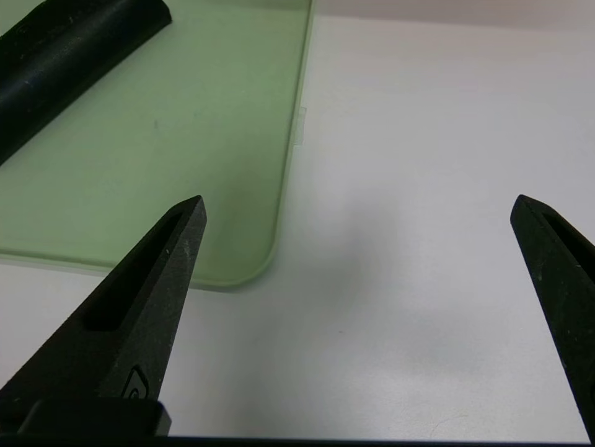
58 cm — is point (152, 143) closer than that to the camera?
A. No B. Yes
B. Yes
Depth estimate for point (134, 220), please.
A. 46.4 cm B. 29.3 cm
B. 29.3 cm
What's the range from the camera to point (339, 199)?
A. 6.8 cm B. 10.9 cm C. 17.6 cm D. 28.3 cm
D. 28.3 cm
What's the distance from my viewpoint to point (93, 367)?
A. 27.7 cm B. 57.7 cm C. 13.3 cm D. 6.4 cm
D. 6.4 cm
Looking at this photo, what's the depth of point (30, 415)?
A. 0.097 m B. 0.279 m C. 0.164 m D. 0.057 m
D. 0.057 m
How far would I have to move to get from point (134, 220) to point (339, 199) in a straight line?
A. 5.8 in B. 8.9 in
A. 5.8 in
